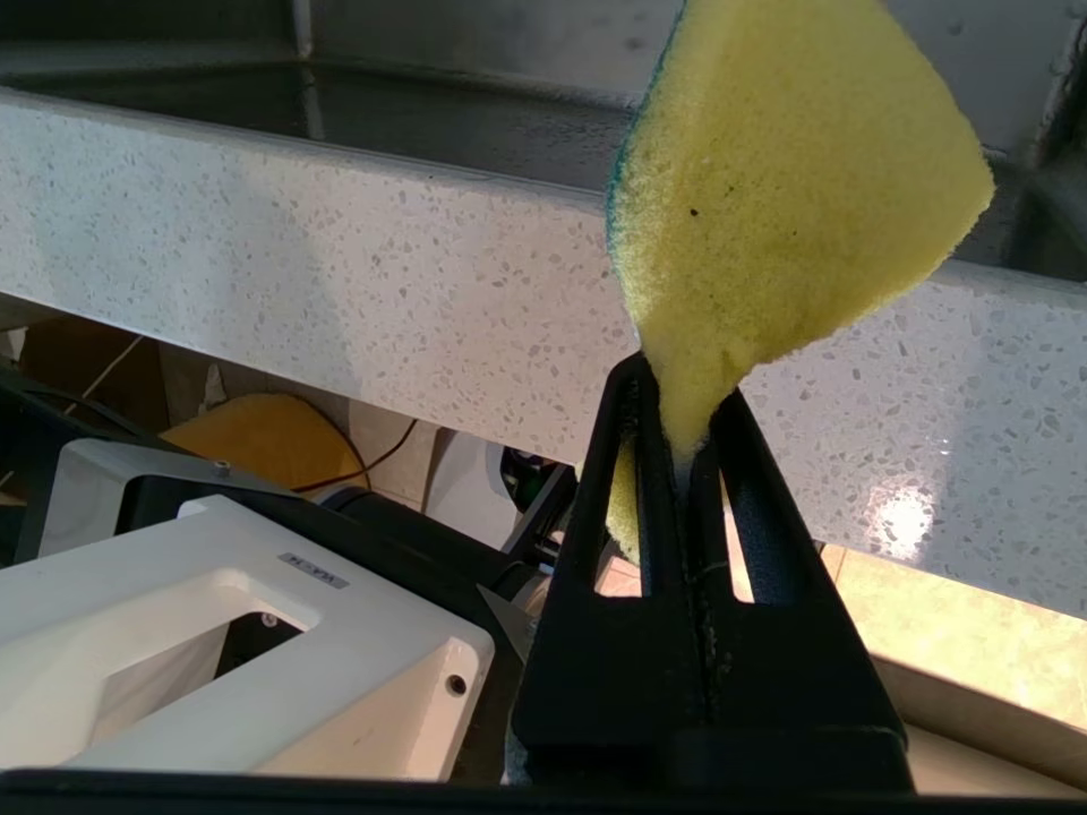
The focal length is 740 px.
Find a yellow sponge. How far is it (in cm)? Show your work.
Pixel: (802, 190)
Opposite edges: (622, 279), (919, 53)
Span in the image = sqrt((919 - 622)**2 + (279 - 53)**2) = 373 px
True span ~ 5.3 cm
Depth = focal length * true span / span in the image = 740 * 5.3 / 373 = 10.5 cm
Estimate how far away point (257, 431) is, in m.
1.455
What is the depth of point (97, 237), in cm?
35.4
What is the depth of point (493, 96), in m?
0.470
